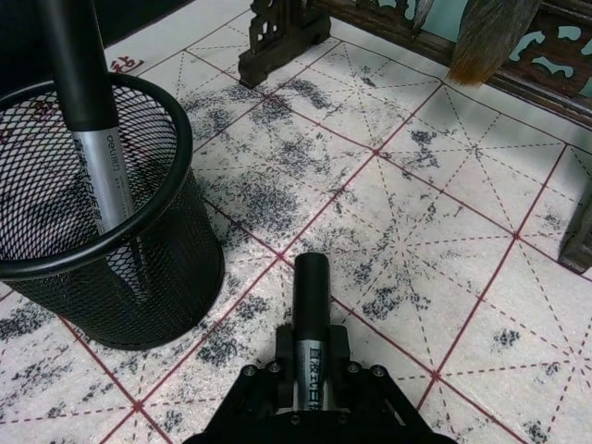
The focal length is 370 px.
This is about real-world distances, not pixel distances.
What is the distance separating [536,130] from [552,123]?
1.7 cm

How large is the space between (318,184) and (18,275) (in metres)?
0.168

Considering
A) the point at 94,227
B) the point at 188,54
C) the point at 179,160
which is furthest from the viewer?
the point at 188,54

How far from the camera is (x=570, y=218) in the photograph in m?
0.221

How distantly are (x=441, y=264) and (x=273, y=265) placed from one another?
9.4 centimetres

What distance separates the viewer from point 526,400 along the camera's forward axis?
167mm

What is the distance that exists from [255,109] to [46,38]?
0.183 meters

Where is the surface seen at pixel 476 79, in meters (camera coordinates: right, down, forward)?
(0.099, -0.077, 0.195)

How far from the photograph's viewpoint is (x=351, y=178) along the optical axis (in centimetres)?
23.6

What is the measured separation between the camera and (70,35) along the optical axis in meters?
0.098

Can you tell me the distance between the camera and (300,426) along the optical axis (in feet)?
0.353

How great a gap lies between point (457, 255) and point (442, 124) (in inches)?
4.25

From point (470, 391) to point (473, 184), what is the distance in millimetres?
127

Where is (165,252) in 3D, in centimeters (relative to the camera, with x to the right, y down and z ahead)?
(-4.6, 1.1, 13.1)

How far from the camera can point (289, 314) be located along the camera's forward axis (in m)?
0.189

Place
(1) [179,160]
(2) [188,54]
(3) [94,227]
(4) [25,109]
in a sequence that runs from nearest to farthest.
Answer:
(1) [179,160] < (4) [25,109] < (3) [94,227] < (2) [188,54]

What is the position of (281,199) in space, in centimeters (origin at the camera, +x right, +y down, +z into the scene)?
(-0.8, -1.4, 22.8)

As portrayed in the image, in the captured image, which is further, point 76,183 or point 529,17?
point 76,183

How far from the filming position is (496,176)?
23.8 cm

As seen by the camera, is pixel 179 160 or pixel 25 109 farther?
pixel 25 109

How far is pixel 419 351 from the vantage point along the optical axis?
0.179 m

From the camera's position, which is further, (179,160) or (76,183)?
(76,183)

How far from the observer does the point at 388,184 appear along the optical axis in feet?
0.766
